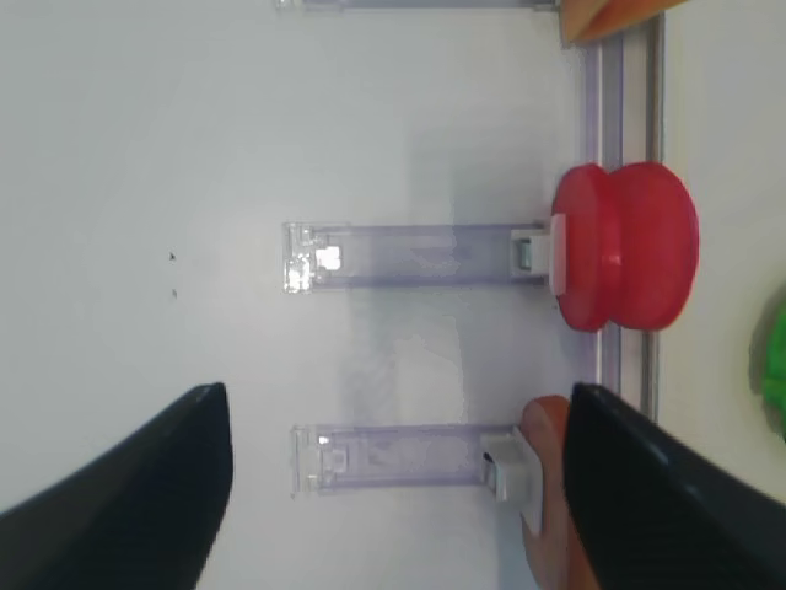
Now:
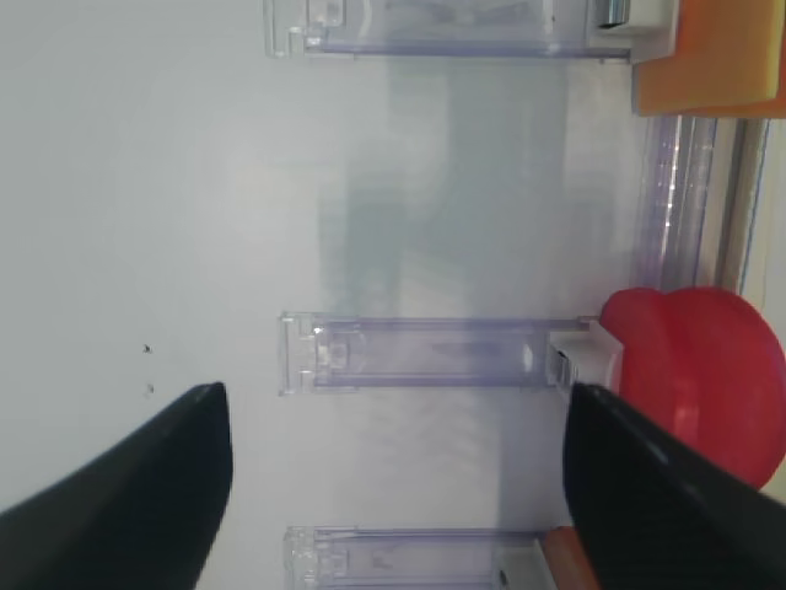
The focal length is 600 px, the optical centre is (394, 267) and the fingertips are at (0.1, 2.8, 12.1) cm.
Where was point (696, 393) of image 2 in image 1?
[625, 242]
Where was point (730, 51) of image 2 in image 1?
out of view
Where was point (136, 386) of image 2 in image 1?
[163, 291]
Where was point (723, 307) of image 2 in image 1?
[649, 176]
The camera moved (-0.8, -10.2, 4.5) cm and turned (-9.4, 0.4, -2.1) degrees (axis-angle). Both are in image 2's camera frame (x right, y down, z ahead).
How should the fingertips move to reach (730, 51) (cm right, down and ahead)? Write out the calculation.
Same point in image 1: out of view, so can't triangulate
Depth by eye ~ 18.7 cm
Right of the camera ~ 10.3 cm
Down from the camera ~ -6.7 cm
From the fingertips = (right, down, depth) - fingertips = (10.3, -6.7, 18.7) - (0.1, 2.8, 12.1) = (10.2, -9.5, 6.6) cm
Is that point where the fingertips would close? no
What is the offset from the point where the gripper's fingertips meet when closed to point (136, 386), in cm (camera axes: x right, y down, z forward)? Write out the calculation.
Same point in image 1: (163, 291)
Lens distortion: small
Without the rotation = (163, 291) rotated by (9.4, -0.4, 2.1) degrees = (157, 183)
Shift in y = 183 - 386 = -203 px
Pixels from centre = 183 - 267 = -84 px
Depth = (focal length * move down - pixels from centre * move ahead) / shift = (600 * (-10.2) - (-84) * 4.5) / (-203) = (-6120 - (-378)) / (-203) = -5742 / (-203) = 28.3 cm
Right of the camera ~ -12.0 cm
Down from the camera ~ 5.5 cm
From the fingertips = (right, down, depth) - fingertips = (-12.0, 5.5, 28.3) - (0.1, 2.8, 12.1) = (-12.1, 2.7, 16.2) cm
Is that point where the fingertips would close? no
